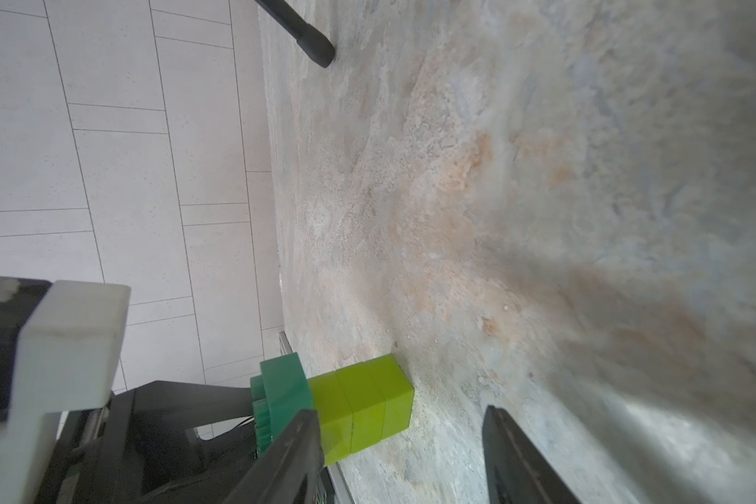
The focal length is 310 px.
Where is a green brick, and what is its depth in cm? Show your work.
Location: (364, 397)
Opposite edges: (351, 408), (384, 402)
Apparent size = sqrt((384 - 351)^2 + (408 - 402)^2) = 34 px
Actual size: about 1.9 cm
Depth = focal length * actual size / apparent size = 310 * 1.9 / 34 = 17.3 cm
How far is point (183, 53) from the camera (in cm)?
57.0
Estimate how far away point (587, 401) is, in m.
0.090
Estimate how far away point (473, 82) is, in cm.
11.5
